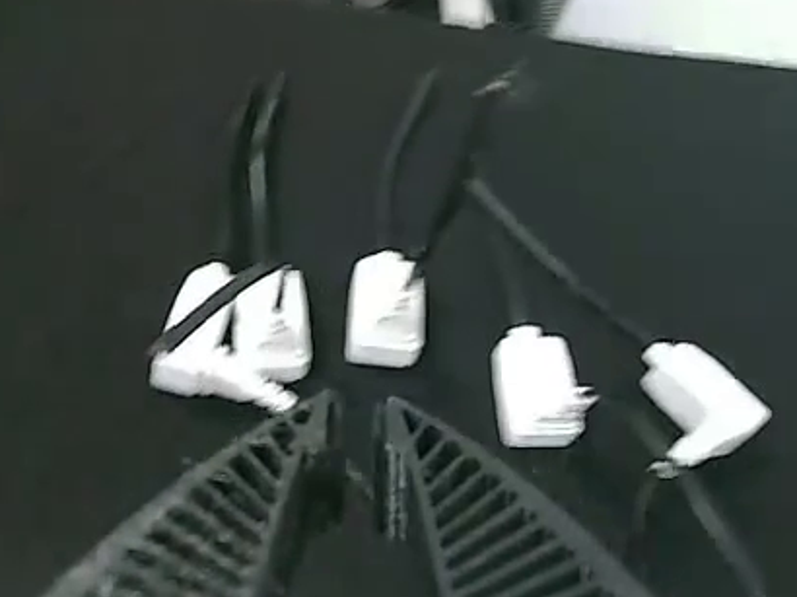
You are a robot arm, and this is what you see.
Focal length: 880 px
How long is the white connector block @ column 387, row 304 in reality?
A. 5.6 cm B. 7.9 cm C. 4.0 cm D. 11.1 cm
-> A
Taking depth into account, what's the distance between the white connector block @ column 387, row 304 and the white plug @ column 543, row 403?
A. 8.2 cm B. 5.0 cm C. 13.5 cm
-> A
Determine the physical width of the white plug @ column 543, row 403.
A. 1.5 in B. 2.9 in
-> A
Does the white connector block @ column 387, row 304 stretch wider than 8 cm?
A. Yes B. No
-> B
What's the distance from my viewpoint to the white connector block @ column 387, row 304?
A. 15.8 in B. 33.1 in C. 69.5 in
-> A
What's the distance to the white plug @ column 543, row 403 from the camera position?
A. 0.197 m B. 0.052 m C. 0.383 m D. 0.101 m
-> C
